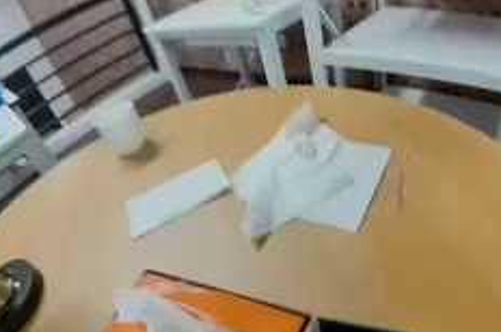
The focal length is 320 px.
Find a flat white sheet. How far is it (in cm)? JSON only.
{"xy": [180, 199], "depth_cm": 44.0}
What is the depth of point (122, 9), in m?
2.663
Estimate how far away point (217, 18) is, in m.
1.350
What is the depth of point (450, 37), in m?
1.024
